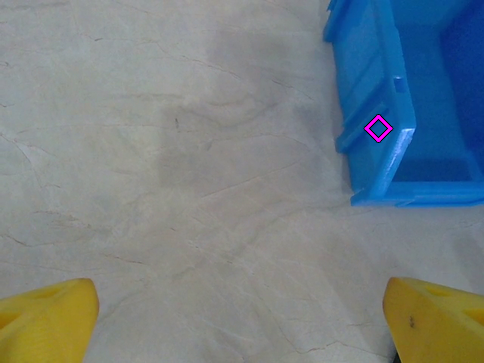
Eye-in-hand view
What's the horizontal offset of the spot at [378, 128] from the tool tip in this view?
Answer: right by 10.6 centimetres
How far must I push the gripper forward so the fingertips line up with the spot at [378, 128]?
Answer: 15.1 centimetres
